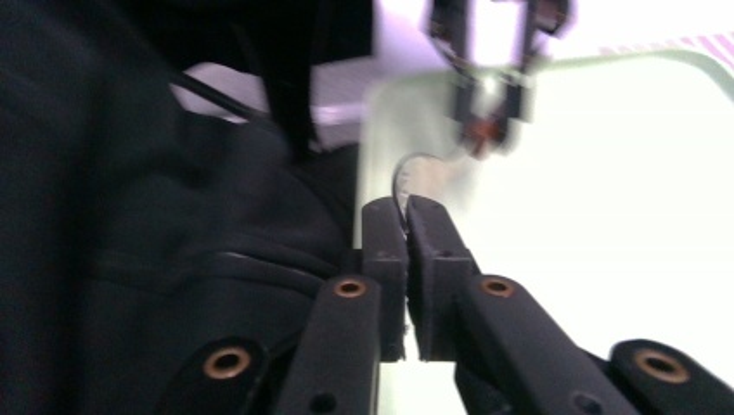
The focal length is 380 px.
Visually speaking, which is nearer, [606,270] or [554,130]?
[606,270]

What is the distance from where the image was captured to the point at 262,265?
0.21m

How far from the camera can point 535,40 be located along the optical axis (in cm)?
18.9

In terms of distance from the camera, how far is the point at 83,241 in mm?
199

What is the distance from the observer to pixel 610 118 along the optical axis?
274 millimetres

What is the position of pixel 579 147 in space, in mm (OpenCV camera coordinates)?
(149, -41, 262)

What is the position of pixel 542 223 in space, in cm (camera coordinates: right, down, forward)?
(10.8, 1.0, 23.0)

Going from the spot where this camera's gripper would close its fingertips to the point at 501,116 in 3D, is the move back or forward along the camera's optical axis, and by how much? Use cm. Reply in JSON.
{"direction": "forward", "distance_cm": 8.1}

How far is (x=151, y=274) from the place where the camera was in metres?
0.21

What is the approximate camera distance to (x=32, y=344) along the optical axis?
6.51 inches

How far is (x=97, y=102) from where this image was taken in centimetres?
22.2

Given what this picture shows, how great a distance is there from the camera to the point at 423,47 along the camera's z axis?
376 mm

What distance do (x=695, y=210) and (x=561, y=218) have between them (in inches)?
2.89

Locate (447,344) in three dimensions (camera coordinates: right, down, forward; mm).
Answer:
(17, 29, 80)

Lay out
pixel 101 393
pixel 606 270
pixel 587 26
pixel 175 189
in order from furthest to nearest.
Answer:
pixel 587 26
pixel 175 189
pixel 606 270
pixel 101 393

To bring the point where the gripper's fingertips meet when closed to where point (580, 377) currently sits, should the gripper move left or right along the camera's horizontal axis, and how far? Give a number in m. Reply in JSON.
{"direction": "right", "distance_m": 0.020}

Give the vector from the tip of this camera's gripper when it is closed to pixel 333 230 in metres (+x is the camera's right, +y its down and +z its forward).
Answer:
(-0.032, 0.010, 0.154)

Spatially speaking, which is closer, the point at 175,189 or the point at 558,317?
the point at 558,317

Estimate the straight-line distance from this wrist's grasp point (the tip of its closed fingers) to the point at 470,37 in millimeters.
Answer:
129

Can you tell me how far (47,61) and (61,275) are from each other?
0.12 metres

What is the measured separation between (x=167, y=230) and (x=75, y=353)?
0.08 m

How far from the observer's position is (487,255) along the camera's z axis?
0.731 ft

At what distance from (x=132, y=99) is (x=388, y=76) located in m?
0.21

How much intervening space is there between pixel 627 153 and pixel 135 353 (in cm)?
32.1

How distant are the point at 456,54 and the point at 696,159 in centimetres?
17.9

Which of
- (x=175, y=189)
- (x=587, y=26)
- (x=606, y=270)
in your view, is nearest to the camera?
(x=606, y=270)

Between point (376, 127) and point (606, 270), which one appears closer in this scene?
point (606, 270)
